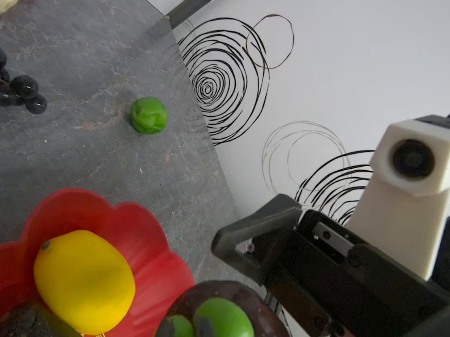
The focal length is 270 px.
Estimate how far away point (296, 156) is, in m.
0.672
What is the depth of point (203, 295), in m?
0.119
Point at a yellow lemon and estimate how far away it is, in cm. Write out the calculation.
Pixel: (83, 276)
Opposite edges: (42, 247), (126, 313)
Size in pixels = √((126 - 42)² + (313 - 247)²) = 107 px
Real size ≈ 7.9 cm
Distance from the camera = focal length × real size / size in pixels = 270 × 7.9 / 107 = 19.9 cm
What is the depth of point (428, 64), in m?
0.558
